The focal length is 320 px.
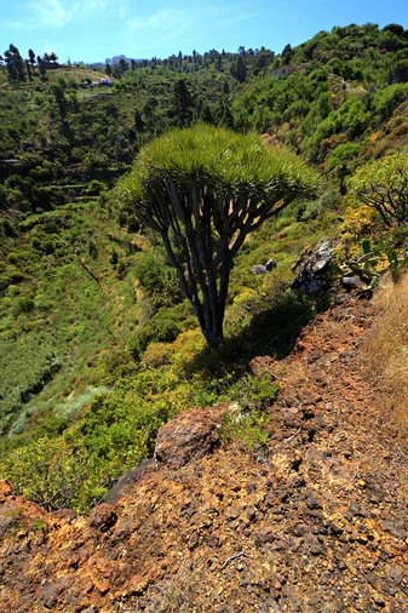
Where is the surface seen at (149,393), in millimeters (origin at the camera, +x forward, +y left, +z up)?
(7693, 1325, -2122)

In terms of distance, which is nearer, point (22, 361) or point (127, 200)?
point (127, 200)

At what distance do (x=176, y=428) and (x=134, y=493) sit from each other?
915 mm

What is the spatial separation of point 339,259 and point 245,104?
60.5 metres

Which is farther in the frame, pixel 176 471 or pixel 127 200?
pixel 127 200

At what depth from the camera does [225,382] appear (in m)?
5.47

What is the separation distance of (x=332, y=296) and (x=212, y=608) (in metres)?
5.11

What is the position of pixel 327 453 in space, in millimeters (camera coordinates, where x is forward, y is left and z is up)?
(3172, -1262, -1505)

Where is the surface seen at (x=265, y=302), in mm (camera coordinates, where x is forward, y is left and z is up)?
(8027, -1584, 99)

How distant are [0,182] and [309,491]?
52.5 metres

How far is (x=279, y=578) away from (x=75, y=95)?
9459 cm

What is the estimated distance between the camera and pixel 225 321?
962 centimetres

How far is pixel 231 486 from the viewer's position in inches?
124

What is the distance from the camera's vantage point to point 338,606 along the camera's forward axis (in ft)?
6.85

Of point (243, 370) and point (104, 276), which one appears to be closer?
point (243, 370)

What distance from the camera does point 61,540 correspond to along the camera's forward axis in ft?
10.1

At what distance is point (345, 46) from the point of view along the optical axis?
2638 inches

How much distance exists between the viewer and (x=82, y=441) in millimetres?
6571

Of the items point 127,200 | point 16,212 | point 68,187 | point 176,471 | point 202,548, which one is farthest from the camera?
point 68,187

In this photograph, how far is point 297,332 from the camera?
18.7 feet

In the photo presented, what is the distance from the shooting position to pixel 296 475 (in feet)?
9.91

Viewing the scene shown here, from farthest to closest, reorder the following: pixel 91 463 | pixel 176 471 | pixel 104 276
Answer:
pixel 104 276
pixel 91 463
pixel 176 471

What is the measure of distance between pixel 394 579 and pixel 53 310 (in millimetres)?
23481
